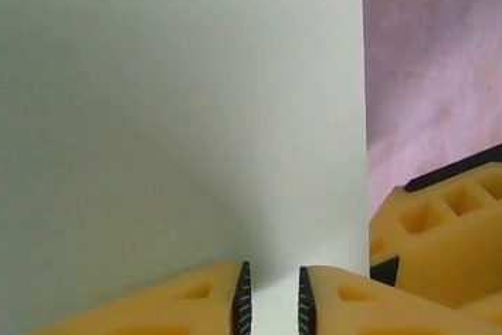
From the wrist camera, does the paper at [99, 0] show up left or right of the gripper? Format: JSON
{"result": "left"}
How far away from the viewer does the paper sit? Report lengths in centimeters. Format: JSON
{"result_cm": 7.5}
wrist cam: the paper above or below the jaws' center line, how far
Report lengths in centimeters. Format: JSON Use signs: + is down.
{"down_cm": -5.0}
